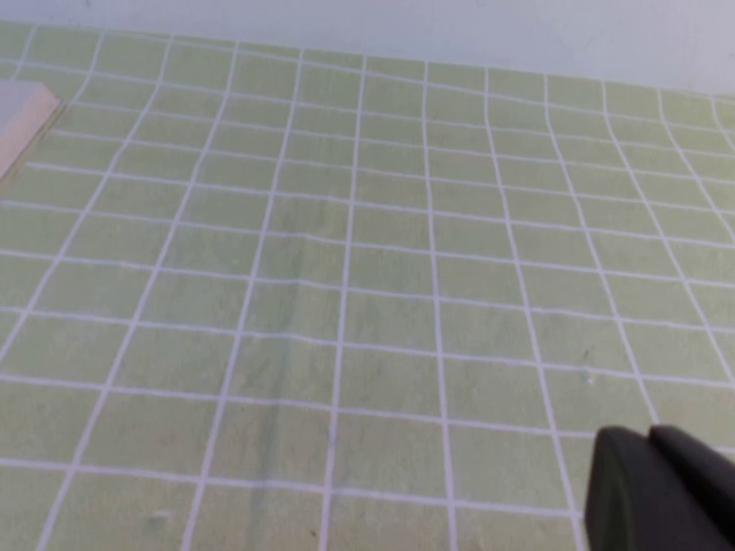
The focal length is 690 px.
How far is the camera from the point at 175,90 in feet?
1.56

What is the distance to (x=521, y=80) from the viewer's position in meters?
0.54

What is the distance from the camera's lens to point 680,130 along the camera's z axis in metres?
0.53

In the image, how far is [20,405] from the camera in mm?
274

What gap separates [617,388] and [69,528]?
0.23 m

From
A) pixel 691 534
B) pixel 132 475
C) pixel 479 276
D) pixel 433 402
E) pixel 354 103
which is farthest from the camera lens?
pixel 354 103

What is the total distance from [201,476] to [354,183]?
0.715ft

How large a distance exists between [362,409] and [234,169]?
0.19 metres

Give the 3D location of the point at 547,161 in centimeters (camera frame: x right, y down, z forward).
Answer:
(12.2, -8.7, 46.9)

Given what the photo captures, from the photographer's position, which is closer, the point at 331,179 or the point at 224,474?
the point at 224,474

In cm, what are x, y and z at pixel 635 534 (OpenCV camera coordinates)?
(3.4, 3.1, 8.8)

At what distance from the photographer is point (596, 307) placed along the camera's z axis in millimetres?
362

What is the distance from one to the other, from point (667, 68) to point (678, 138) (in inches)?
3.02

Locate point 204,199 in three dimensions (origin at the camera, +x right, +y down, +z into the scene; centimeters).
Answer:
(-9.0, -5.1, 39.1)

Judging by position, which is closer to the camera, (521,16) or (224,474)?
(224,474)

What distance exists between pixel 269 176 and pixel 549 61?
0.866 feet

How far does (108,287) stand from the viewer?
329mm

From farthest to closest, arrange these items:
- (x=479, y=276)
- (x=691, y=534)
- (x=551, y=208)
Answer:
(x=551, y=208), (x=479, y=276), (x=691, y=534)

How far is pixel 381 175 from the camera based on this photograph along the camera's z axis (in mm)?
432

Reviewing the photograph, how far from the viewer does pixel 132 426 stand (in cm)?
27.2

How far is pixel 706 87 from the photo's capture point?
0.57 metres

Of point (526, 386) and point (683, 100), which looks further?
point (683, 100)

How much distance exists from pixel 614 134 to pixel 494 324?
241 mm
